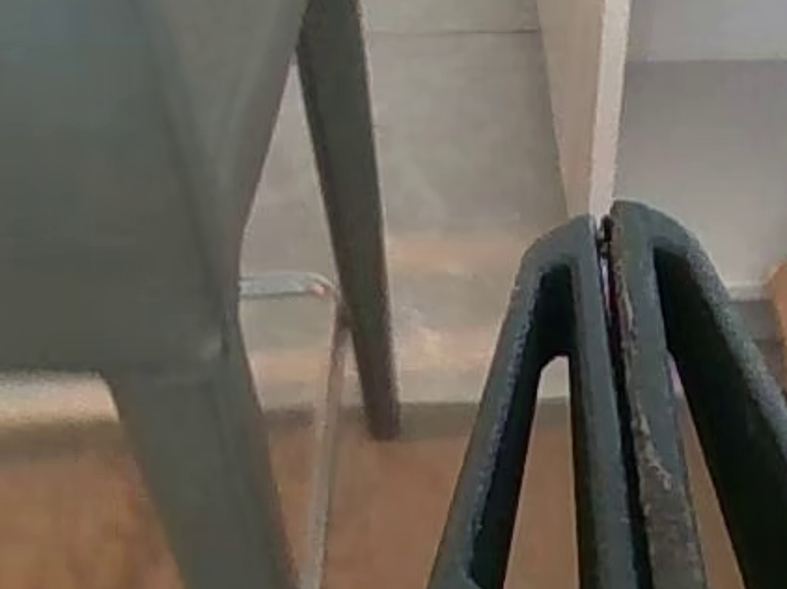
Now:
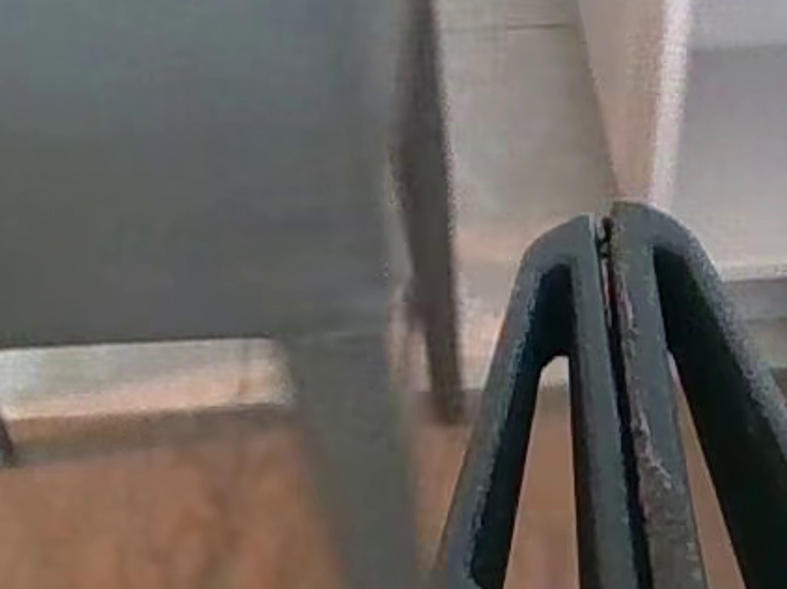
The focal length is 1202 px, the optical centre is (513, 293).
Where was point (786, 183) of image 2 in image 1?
[734, 204]
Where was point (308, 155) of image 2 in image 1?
[123, 189]
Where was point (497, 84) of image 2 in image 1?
[455, 91]
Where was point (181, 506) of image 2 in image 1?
[102, 515]
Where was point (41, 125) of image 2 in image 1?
out of view
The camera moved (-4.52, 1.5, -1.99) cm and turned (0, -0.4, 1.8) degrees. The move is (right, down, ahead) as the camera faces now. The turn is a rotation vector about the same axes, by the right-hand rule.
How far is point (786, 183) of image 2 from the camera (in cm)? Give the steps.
Match in image 1: (734, 204)
Lens distortion: small
Corrected for the turn = (734, 204) rotated by (0, 0.4, -1.8) degrees = (740, 197)
Shift in x = 740 - 786 = -46 px
Pixels from centre = 740 - 513 = 227 px
Depth = (focal length * move right - pixels from centre * move ahead) / shift = (1202 * (-4.52) - 227 * (-1.99)) / (-46) = (-5433.04 - (-451.73)) / (-46) = -4981.31 / (-46) = 108.3 cm
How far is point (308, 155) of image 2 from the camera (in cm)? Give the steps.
Match in image 1: (123, 189)
Lens distortion: small
Corrected for the turn = (123, 189) rotated by (0, 0.4, -1.8) degrees = (129, 201)
Shift in x = 129 - 308 = -179 px
Pixels from centre = 129 - 513 = -384 px
Depth = (focal length * move right - pixels from centre * move ahead) / shift = (1202 * (-4.52) - (-384) * (-1.99)) / (-179) = (-5433.04 - 764.16) / (-179) = -6197.2 / (-179) = 34.6 cm
